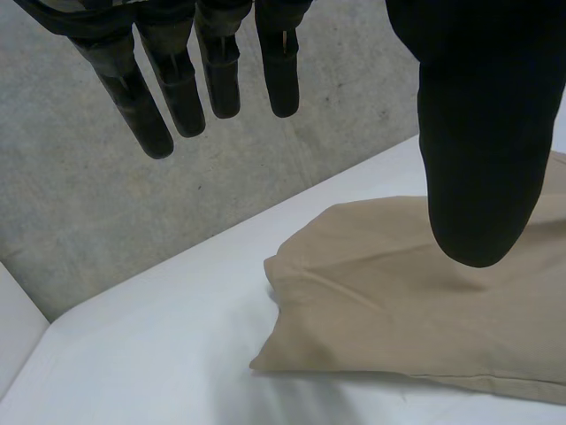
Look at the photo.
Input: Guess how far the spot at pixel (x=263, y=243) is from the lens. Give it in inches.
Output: ~23.3 inches
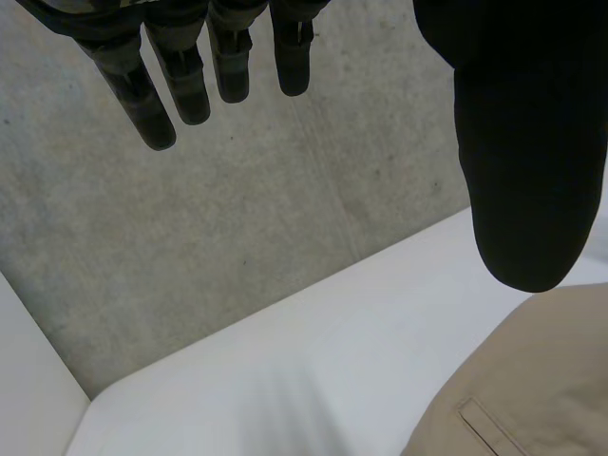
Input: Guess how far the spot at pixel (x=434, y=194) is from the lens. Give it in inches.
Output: ~30.4 inches
